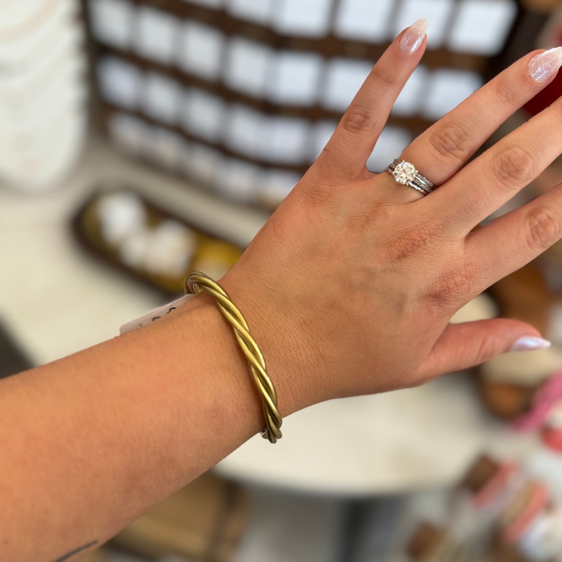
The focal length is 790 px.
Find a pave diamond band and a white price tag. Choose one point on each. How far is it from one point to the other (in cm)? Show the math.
Pave diamond band: at (410, 176), depth ≈ 29.2 cm
White price tag: at (154, 314), depth ≈ 29.5 cm
Difference in the image plane ≈ 10.8 cm
Depth difference = 29.5 − 29.2 = 0.3 cm
Total distance = √(difference in the image plane² + depth difference²) = √(10.8² + 0.3²) = 10.8 cm
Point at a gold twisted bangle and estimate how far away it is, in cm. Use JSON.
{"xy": [246, 347], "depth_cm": 27.0}
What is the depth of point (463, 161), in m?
0.29
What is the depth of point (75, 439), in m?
0.25
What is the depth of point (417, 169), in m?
0.29
